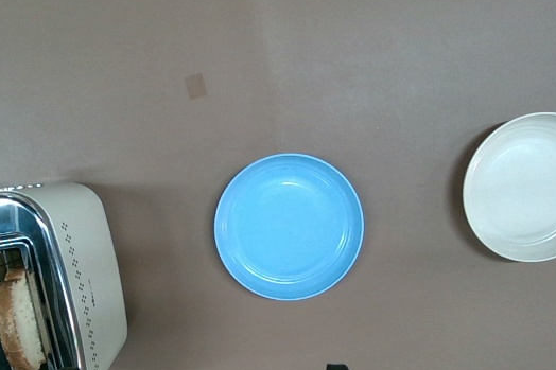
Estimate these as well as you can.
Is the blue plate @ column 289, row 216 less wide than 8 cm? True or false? false
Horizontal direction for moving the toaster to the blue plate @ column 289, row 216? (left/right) right
